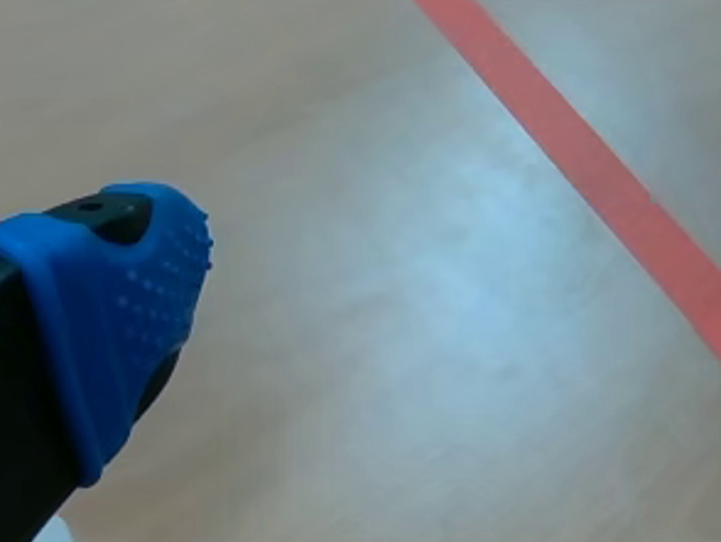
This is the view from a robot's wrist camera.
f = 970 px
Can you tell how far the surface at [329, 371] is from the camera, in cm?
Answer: 28.7 cm
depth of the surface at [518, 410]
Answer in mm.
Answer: 275 mm
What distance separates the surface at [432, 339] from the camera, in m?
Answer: 0.288 m
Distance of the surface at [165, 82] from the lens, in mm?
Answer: 347 mm
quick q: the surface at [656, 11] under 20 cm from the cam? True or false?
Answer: False
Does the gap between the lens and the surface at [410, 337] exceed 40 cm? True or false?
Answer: False
